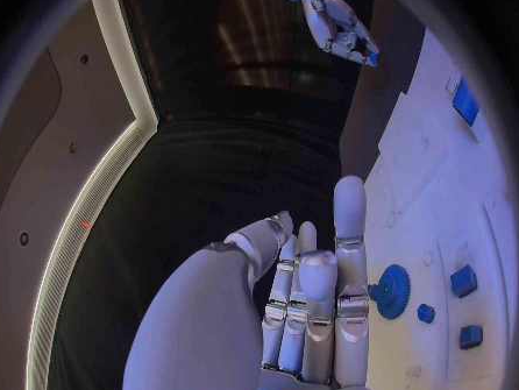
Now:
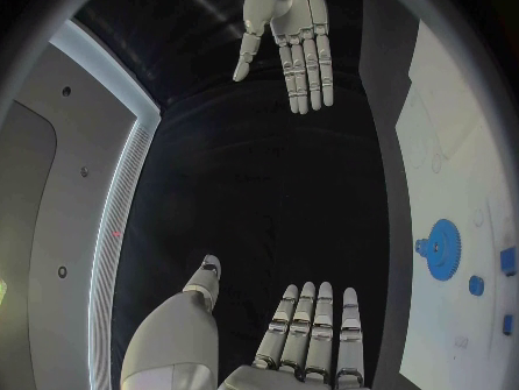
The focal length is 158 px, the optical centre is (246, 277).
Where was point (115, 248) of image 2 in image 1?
[80, 238]
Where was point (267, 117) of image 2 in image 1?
[251, 160]
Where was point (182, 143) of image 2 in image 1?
[169, 160]
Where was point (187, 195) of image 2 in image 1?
[163, 210]
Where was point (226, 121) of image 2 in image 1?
[214, 153]
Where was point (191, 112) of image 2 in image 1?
[185, 134]
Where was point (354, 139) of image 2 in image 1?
[325, 198]
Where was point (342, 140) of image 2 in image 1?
[315, 197]
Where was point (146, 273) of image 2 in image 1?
[105, 274]
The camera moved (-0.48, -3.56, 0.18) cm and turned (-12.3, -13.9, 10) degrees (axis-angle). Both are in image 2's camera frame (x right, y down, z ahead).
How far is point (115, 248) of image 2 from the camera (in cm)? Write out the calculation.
In image 1: (80, 238)
Lens distortion: too large to triangulate
Depth: about 96.4 cm
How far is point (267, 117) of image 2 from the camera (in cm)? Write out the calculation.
In image 1: (251, 160)
Lens distortion: too large to triangulate
Depth: about 66.3 cm
